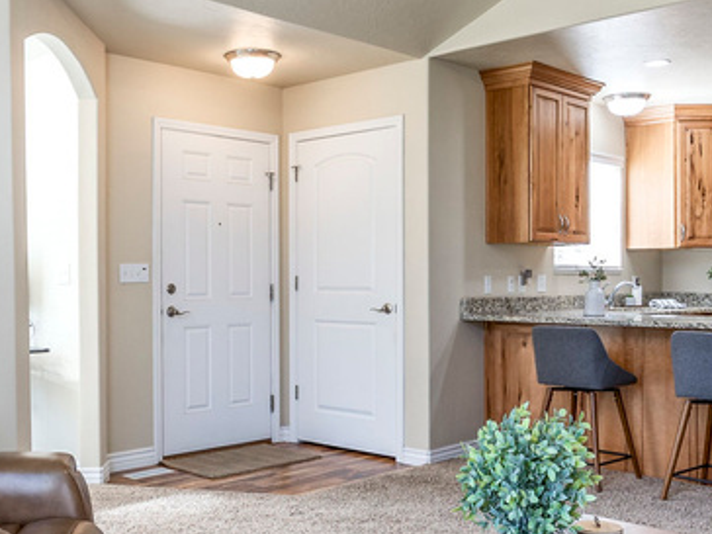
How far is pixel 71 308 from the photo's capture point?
485cm

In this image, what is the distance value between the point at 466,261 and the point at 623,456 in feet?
4.68

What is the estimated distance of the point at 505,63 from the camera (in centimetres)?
548

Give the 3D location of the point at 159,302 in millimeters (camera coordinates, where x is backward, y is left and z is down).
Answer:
(-5075, 1171, 211)

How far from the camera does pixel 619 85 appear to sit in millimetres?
6246

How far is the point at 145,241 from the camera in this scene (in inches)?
197

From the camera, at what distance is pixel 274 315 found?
5813 mm

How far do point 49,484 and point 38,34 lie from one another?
216cm

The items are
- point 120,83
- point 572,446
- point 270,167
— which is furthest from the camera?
point 270,167

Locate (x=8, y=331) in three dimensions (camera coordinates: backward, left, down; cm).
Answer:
(-325, 134, 25)

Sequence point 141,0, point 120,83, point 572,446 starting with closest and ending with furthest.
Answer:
point 572,446
point 141,0
point 120,83

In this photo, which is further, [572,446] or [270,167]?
[270,167]

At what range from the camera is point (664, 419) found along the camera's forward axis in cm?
493

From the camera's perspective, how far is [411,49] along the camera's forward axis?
5.10 metres

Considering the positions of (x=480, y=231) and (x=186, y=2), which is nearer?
(x=186, y=2)

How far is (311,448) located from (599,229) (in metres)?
3.09

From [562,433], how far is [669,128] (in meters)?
6.00

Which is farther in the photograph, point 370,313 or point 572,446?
point 370,313

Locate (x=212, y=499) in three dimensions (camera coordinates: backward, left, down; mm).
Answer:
(-4213, 716, 1139)

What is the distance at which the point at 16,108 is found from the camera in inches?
133

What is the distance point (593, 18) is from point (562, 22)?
0.54ft

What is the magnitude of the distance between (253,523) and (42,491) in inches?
65.9

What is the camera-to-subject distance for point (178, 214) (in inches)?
205
